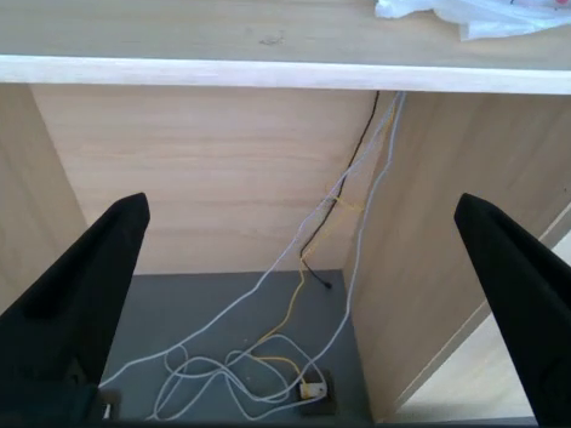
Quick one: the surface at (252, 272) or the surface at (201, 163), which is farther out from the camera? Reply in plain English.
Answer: Comparing the surface at (201, 163) with the surface at (252, 272), the object at greater depth is the surface at (252, 272).
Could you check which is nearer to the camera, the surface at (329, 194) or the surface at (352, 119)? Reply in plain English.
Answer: Between the surface at (352, 119) and the surface at (329, 194), the nearer to the camera turns out to be the surface at (352, 119).
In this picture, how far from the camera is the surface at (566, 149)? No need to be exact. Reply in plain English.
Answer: The distance from the camera to the surface at (566, 149) comes out to 46 centimetres.
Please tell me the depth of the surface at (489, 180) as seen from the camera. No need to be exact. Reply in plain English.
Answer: The estimated depth of the surface at (489, 180) from the camera is 59 centimetres.
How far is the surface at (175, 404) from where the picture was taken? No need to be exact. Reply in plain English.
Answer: Measured from the camera, the surface at (175, 404) is 105 centimetres away.
